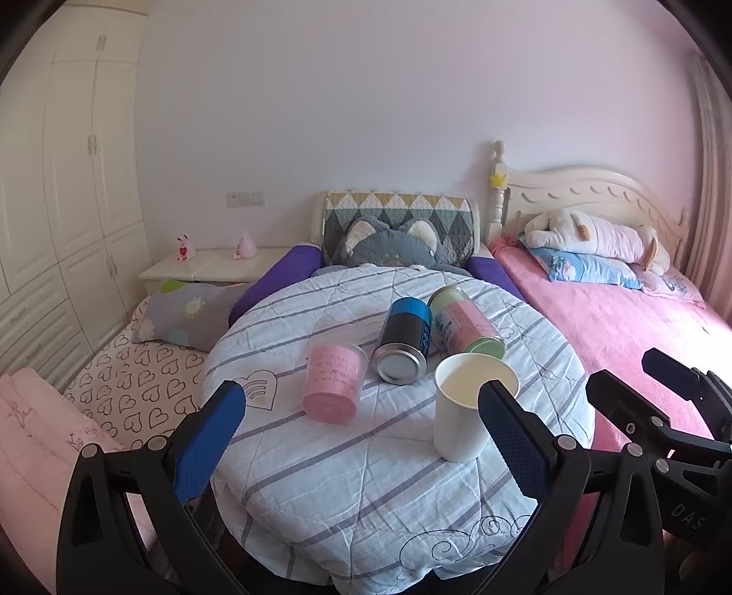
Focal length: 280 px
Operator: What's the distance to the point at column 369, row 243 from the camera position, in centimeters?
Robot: 108.1 cm
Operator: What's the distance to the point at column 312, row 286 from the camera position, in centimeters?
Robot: 54.7 cm
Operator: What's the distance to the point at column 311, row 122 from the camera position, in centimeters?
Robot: 117.1 cm
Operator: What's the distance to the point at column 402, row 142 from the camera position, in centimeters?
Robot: 116.5 cm
